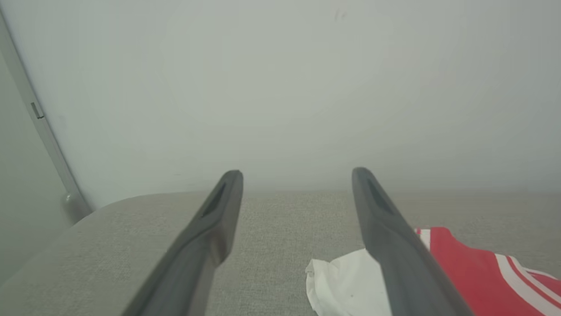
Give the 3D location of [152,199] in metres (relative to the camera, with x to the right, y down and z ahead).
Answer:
(-0.200, 0.066, 0.456)

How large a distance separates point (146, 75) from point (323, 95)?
355 mm

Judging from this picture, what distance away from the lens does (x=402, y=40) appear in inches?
18.10

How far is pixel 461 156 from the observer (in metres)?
0.53

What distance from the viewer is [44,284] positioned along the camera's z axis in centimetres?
30.5

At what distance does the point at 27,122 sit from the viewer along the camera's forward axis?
63.7cm

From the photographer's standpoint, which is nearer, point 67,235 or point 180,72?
point 67,235

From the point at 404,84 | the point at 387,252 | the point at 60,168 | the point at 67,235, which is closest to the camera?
the point at 387,252

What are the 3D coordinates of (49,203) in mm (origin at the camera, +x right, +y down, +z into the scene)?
(-538, 106, 683)

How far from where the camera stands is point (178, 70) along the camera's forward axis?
560mm

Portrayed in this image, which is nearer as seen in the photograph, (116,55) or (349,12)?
(349,12)

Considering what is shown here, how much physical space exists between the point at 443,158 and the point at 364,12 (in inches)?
12.76

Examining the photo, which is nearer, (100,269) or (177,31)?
(100,269)

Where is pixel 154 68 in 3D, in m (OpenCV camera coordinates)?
(-0.246, -0.178, 0.567)

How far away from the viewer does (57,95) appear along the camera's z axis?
0.64m

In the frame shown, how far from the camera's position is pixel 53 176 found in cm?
69.3

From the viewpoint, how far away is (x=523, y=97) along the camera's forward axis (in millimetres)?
459

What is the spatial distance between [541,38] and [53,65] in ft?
3.10

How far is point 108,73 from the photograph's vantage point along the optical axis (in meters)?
0.59

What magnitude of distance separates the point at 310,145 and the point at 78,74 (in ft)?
1.66

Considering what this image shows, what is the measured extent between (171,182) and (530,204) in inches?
26.92

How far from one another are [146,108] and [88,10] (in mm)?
204

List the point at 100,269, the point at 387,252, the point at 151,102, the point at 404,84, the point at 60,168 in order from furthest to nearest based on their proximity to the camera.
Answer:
the point at 60,168 → the point at 151,102 → the point at 404,84 → the point at 100,269 → the point at 387,252
